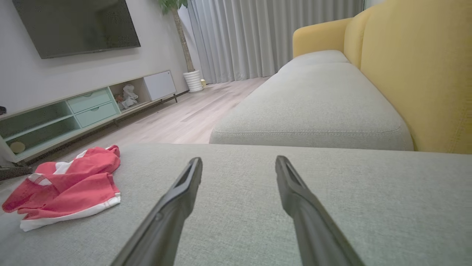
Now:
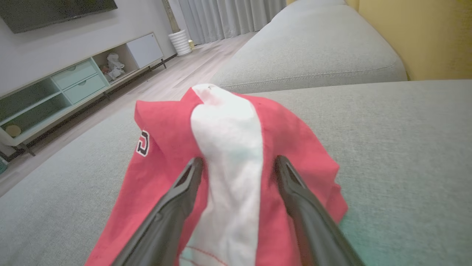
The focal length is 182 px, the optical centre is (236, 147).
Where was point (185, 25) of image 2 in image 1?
[200, 66]
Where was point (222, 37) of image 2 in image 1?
[233, 79]
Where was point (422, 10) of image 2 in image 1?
[425, 80]
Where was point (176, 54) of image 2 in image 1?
[188, 91]
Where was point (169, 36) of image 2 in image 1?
[184, 74]
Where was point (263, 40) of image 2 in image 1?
[270, 90]
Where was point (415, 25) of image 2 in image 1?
[419, 93]
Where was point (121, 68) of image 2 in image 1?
[135, 99]
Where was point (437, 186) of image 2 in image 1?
out of view
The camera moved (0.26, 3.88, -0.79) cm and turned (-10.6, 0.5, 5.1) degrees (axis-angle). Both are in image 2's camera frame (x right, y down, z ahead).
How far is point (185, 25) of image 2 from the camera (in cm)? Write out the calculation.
Match in image 1: (200, 66)
Lens distortion: small
Without the rotation = (200, 66) rotated by (10.6, -0.5, -5.1) degrees = (185, 26)
Disparity in y = 26 − 25 = 1 px, too small to triangulate
Estimated depth ≈ 355.0 cm
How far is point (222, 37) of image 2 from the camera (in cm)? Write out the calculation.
Match in image 1: (233, 79)
Lens distortion: small
Without the rotation = (233, 79) rotated by (10.6, -0.5, -5.1) degrees = (223, 38)
Disparity in x = 223 − 222 = 1 px, too small to triangulate
Estimated depth ≈ 354.0 cm
